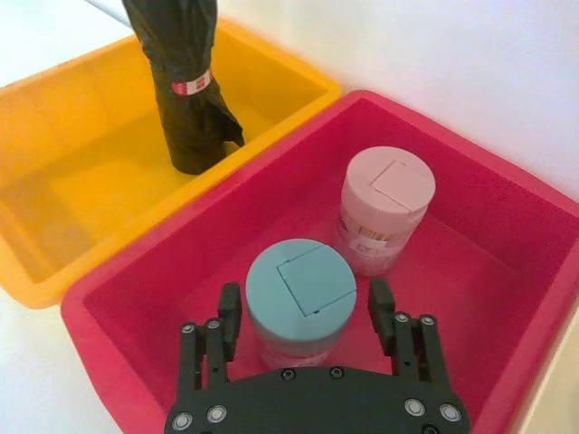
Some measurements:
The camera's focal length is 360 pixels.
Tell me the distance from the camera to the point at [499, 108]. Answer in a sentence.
The point at [499, 108] lies at roughly 22.9 cm from the camera.
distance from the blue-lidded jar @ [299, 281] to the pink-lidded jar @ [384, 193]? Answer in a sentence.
The actual distance between the blue-lidded jar @ [299, 281] and the pink-lidded jar @ [384, 193] is close to 6.9 cm.
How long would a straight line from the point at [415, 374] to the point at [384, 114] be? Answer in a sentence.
As the crow flies, the point at [415, 374] to the point at [384, 114] is 18.4 cm.
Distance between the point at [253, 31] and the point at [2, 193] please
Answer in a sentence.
distance from the point at [253, 31] to the point at [2, 193] is roughly 25.2 cm
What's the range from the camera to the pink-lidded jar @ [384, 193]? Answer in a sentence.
Relative to the camera, the pink-lidded jar @ [384, 193] sits at a depth of 19.0 cm.
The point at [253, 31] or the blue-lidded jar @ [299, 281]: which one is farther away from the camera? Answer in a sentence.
When the point at [253, 31] and the blue-lidded jar @ [299, 281] are compared by camera distance, the farther is the point at [253, 31].
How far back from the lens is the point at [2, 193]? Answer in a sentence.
In this image, the depth of the point at [2, 193] is roughly 28.1 cm.
